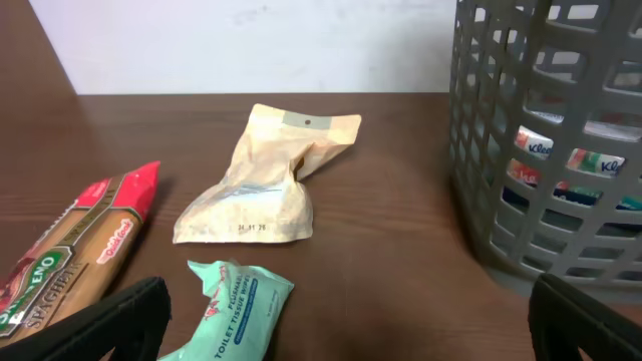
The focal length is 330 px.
1. Counting pixel columns from the left edge, does the beige pouch near x=266, y=181 sit in a higher-numbered column than the spaghetti packet near x=70, y=261?
yes
2. To crop away whatever lies beyond the beige pouch near x=266, y=181, on the side opposite the spaghetti packet near x=70, y=261, which edge of the image would you trim, left or right?
right
3. If a horizontal line sweeps up the photo from its bottom edge, which would it touch first, the spaghetti packet near x=70, y=261 or the beige pouch near x=266, y=181?
the spaghetti packet
